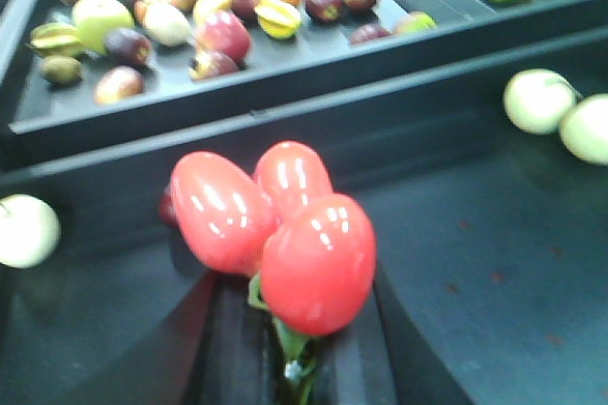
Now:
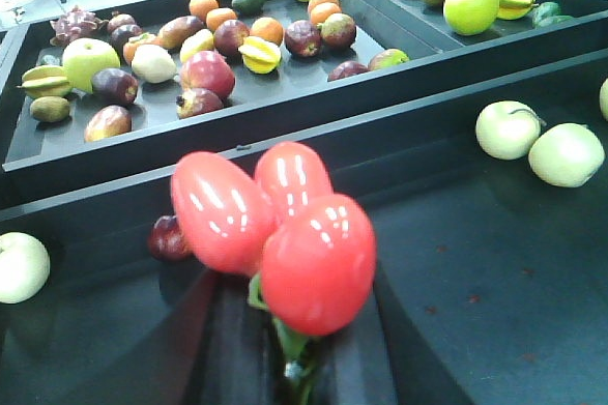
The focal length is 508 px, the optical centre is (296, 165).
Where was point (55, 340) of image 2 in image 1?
[64, 305]
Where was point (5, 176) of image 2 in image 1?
[14, 137]
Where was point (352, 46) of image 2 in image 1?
[374, 9]
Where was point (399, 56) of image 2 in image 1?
[424, 20]
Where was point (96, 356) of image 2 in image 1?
[105, 324]
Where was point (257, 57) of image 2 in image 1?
[275, 20]
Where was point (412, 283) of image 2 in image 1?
[433, 259]
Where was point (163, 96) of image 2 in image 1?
[176, 59]
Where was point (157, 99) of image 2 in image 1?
[170, 62]
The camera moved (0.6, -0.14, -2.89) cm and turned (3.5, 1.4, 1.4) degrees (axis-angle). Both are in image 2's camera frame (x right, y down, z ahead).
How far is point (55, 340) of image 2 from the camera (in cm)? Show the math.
Same point in image 1: (64, 305)
Lens distortion: small
With the camera's turn undone = (64, 305) rotated by (-3.5, -1.4, -1.4) degrees = (48, 347)
Disparity in x = 48 − 55 = -7 px, too small to triangulate
Estimated depth ≈ 58.2 cm
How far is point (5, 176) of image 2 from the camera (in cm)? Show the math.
Same point in image 1: (14, 137)
Lens distortion: small
With the camera's turn undone = (14, 137) rotated by (-3.5, -1.4, -1.4) degrees = (-2, 175)
Disparity in x = -2 − 5 = -7 px, too small to triangulate
Estimated depth ≈ 73.6 cm
